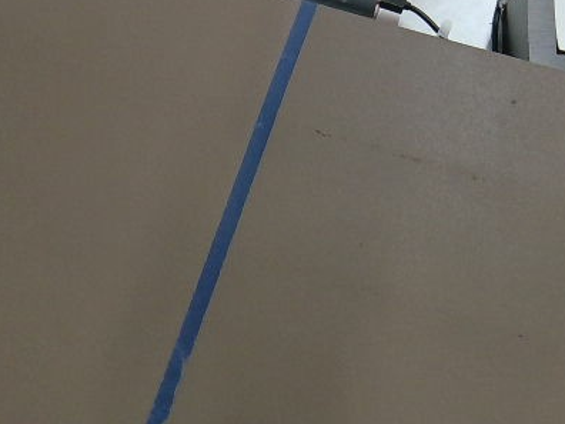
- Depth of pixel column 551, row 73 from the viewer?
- 0.38 m
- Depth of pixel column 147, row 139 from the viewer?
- 0.40 m
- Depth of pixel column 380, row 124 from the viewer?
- 0.39 m
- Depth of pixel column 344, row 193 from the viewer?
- 0.38 m
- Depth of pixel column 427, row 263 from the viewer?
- 0.37 m
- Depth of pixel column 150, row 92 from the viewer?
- 0.40 m
